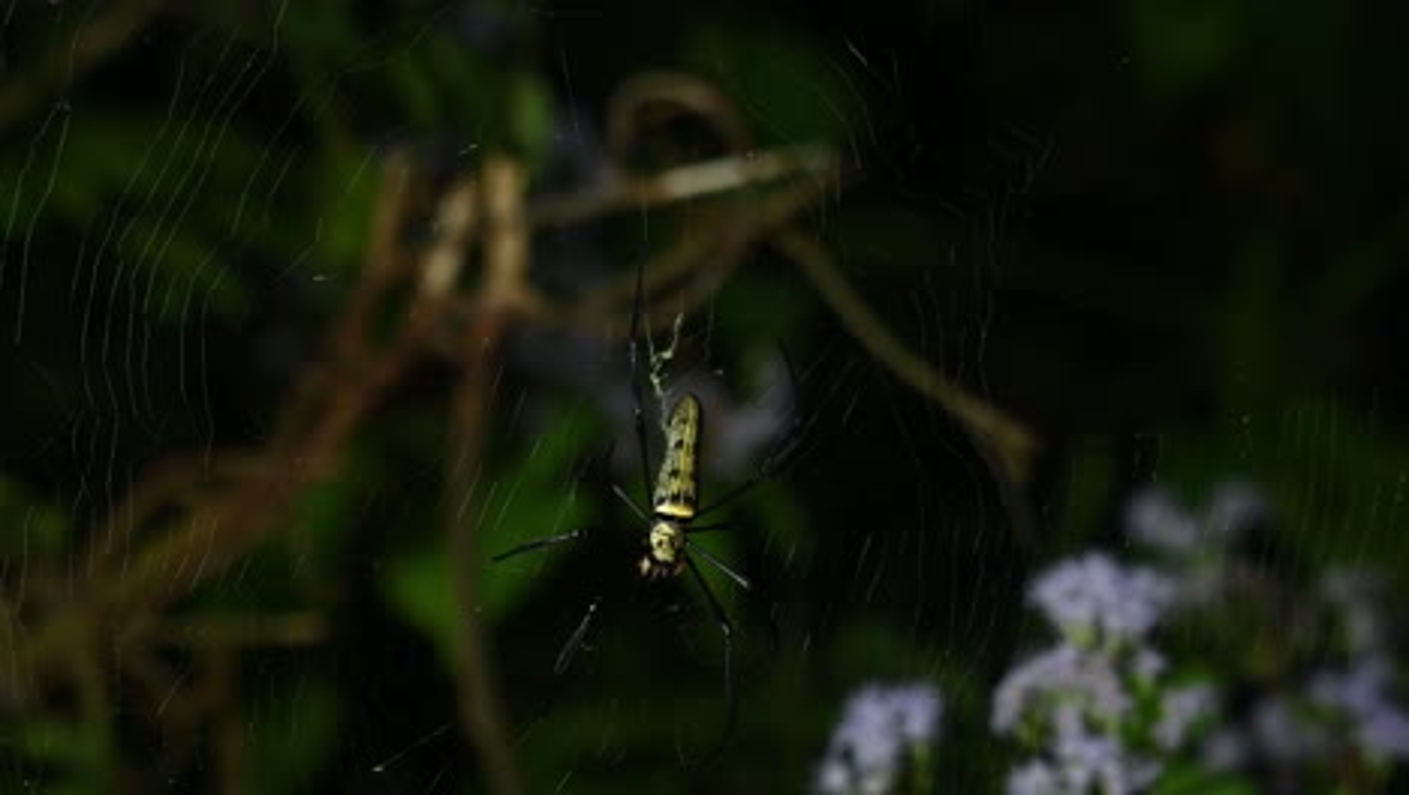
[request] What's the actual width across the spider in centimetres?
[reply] 8.6 cm
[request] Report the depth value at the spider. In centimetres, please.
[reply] 78.5 cm
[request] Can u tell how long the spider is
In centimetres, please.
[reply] 13.5 cm
